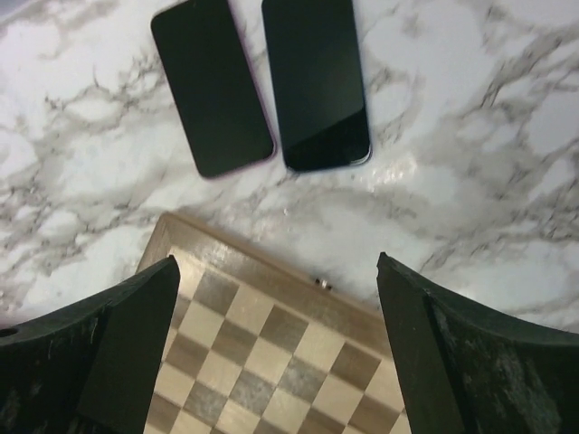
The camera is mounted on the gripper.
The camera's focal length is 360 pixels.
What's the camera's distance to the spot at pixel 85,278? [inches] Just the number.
13.0
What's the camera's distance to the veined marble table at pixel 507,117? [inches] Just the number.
10.5
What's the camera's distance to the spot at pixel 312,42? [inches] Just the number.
10.9
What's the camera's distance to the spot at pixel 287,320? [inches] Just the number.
10.9
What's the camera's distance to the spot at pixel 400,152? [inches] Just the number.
11.0
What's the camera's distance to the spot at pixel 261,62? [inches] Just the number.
11.5
